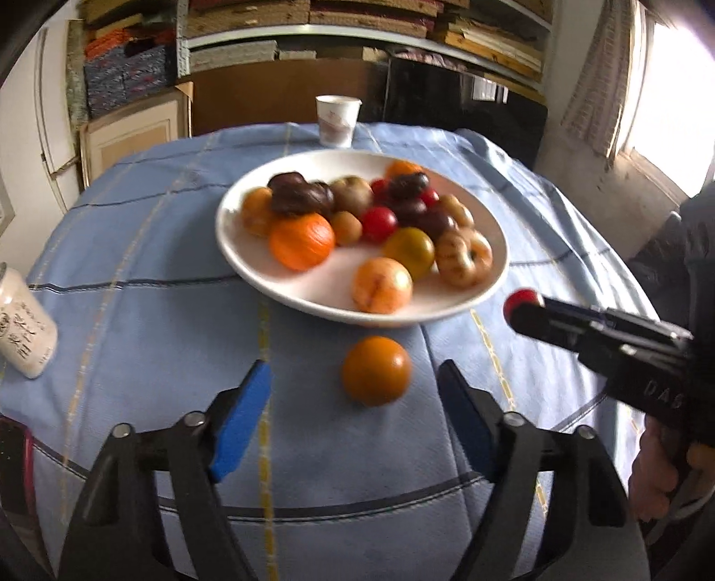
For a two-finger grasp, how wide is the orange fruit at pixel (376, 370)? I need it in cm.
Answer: Maybe 3.7 centimeters.
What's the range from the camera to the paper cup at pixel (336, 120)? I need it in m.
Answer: Its depth is about 0.372 meters.
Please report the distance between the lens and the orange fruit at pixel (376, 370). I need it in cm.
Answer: Depth: 13.5 centimeters.
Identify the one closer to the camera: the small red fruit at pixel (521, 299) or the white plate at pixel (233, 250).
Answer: It looks like the small red fruit is nearer.
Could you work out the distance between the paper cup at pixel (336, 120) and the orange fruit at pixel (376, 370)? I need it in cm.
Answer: About 39.5 centimeters apart.
